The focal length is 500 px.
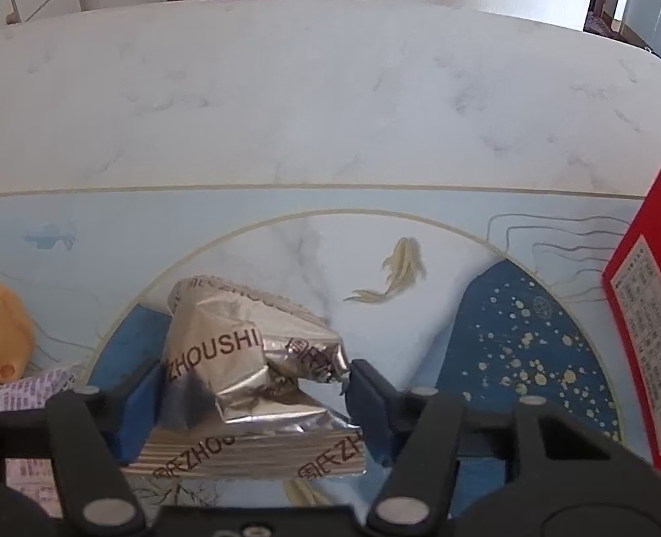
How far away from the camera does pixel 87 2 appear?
0.969m

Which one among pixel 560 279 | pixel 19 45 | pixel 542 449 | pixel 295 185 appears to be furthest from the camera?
pixel 19 45

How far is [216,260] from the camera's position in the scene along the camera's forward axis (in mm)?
246

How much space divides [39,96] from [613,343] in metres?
0.442

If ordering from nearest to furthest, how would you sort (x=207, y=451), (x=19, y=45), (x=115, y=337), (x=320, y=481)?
1. (x=207, y=451)
2. (x=320, y=481)
3. (x=115, y=337)
4. (x=19, y=45)

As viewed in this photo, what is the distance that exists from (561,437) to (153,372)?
0.320ft

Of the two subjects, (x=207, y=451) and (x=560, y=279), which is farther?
(x=560, y=279)

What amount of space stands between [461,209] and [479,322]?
75 millimetres

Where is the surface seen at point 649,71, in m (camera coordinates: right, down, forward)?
(0.361, -0.208, 0.437)

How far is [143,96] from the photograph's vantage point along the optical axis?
34.0cm

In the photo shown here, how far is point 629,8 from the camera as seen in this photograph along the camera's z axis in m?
2.213

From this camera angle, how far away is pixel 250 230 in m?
0.260

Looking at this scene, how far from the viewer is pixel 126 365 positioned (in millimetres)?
206

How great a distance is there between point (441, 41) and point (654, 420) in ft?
1.177

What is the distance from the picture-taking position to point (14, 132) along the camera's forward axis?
12.33 inches

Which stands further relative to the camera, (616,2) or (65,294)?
(616,2)

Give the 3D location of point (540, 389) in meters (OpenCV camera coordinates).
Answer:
(0.097, 0.055, 0.210)

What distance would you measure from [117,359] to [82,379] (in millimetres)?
19

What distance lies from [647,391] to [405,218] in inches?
6.29

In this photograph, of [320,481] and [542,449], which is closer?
[542,449]

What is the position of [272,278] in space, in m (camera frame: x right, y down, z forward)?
(-0.028, 0.005, 0.242)

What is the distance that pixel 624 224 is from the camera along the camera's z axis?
0.282 m

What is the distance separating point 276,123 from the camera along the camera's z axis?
321 mm
